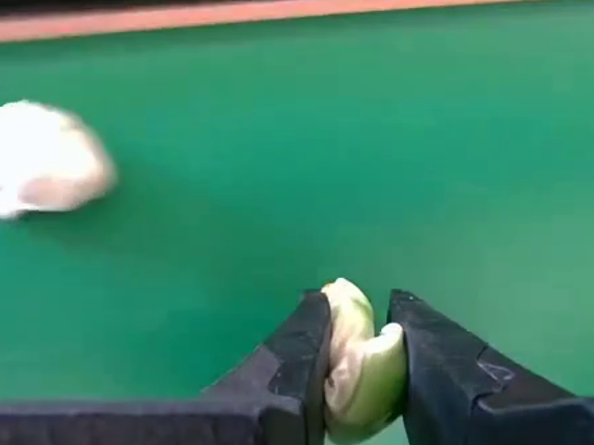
How far off is point (x=393, y=206) from whoever took this picture? (Unit: inches) A rough figure will do. ~7 inches.
What distance separates point (x=323, y=215) from the camera? (Unit: inches) A rough figure will do. ~7 inches.
Give me the depth of point (x=237, y=108). (Unit: inches) A rough figure will do. ~7 inches.
How far from the camera would you say point (x=458, y=154) is? (Unit: inches) A rough figure will do. ~7 inches.
Which one is more in the foreground, point (x=4, y=366) or point (x=466, y=40)? Point (x=4, y=366).
Estimate how far point (x=237, y=108) lies from point (x=466, y=40) in the physical scene. (Unit: inches) A rough figure will do. ~4 inches.
